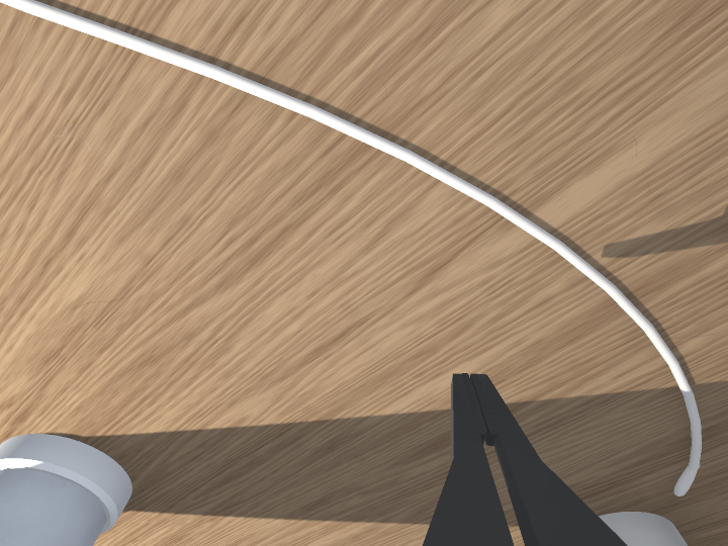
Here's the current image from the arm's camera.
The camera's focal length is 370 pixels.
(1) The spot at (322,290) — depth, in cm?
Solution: ~17.9 centimeters.
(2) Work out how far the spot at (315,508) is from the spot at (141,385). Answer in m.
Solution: ~0.153 meters.
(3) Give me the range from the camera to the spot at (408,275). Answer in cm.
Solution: ~17.4 centimeters.
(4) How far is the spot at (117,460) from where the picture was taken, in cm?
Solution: ~24.7 centimeters.
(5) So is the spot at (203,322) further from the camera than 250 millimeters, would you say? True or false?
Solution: False.
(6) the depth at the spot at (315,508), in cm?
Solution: ~27.0 centimeters.
